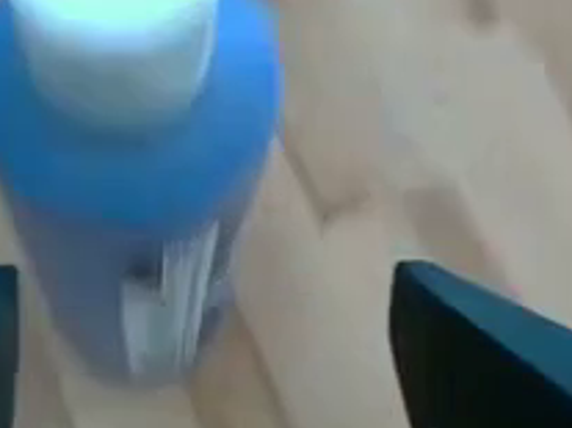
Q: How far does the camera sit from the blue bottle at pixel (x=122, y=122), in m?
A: 0.11
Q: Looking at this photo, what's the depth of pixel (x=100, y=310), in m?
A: 0.17
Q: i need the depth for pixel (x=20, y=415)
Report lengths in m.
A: 0.24
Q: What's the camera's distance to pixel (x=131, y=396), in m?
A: 0.25
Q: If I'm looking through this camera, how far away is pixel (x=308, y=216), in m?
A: 0.27
